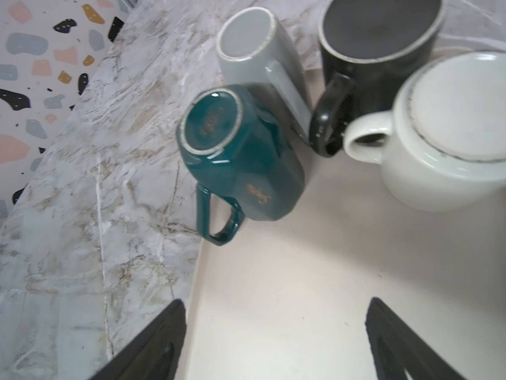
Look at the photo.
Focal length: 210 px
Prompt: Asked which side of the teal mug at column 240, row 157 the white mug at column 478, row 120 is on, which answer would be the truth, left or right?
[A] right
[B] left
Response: [A] right

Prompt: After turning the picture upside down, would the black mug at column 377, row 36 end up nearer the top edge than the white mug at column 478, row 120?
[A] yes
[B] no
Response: [B] no

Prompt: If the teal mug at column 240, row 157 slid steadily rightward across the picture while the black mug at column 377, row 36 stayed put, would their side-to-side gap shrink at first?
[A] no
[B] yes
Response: [B] yes

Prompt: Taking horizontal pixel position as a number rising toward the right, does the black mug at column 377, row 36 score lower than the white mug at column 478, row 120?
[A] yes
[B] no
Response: [A] yes

